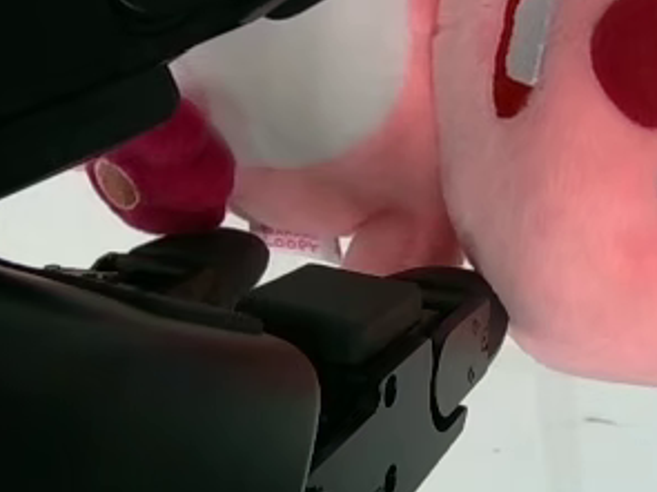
For the spot at [537, 446] versus the spot at [143, 433], closer to the camera is the spot at [143, 433].
The distance between the lens and the spot at [157, 446] is 72mm.
From the look of it, the spot at [573, 390] is 303mm from the camera.
In this image, the depth of the spot at [515, 426] is roughly 321mm.
The distance separating the spot at [537, 446] and the spot at [76, 473] is roughly 278mm.
In this image, the depth of the spot at [63, 410] is roughly 65mm.
